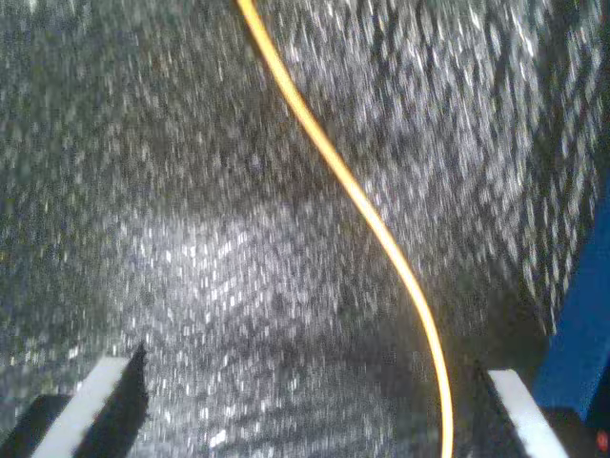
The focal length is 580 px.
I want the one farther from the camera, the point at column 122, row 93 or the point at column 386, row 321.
point at column 386, row 321

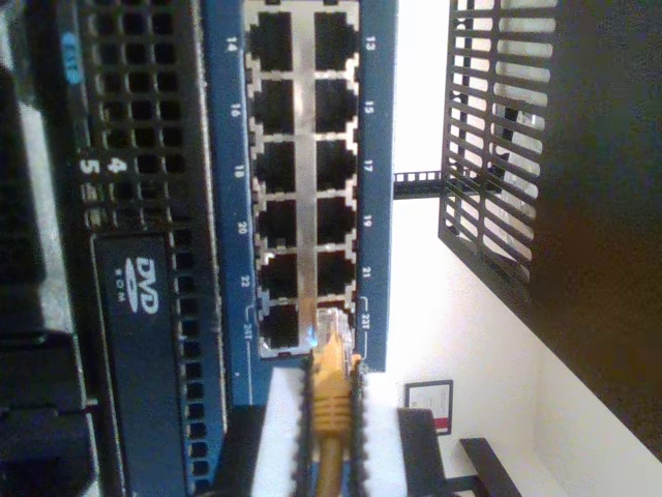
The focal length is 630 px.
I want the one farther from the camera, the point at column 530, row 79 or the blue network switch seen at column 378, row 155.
point at column 530, row 79

